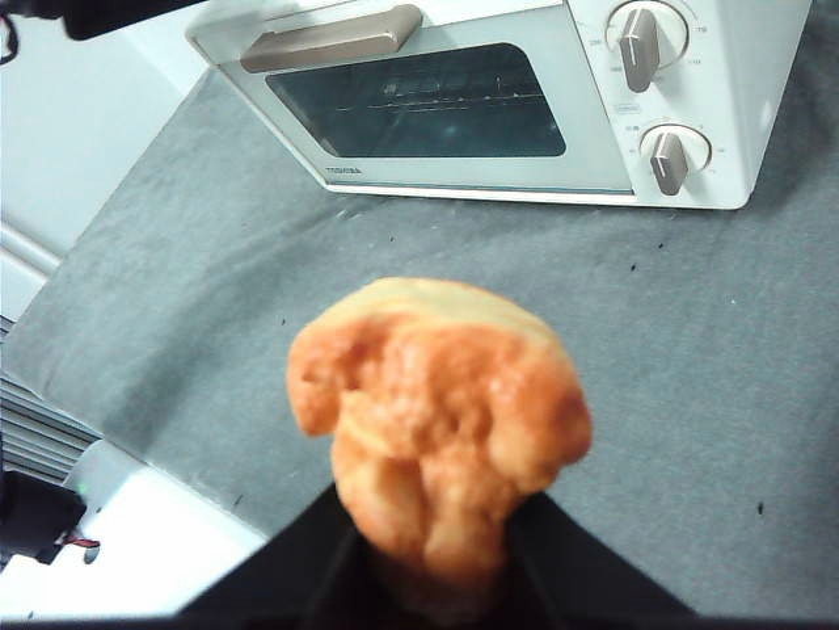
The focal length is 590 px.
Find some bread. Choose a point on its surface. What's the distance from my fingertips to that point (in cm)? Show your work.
Where the fingertips would meet: at (434, 455), depth ≈ 12.3 cm
Bread: at (439, 420), depth ≈ 8.1 cm
Forward = object depth − fingertip depth = 8.1 − 12.3 = -4.2 cm
Right of the fingertips ≈ 0.0 cm
Down from the fingertips ≈ -1.5 cm
Straight-line distance = √(forward² + right² + down²) = √((-4.2)² + 0.0² + (-1.5)²) = 4.5 cm
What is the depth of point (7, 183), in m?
1.36
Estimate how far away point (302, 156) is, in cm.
53.0
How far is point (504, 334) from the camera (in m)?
0.09
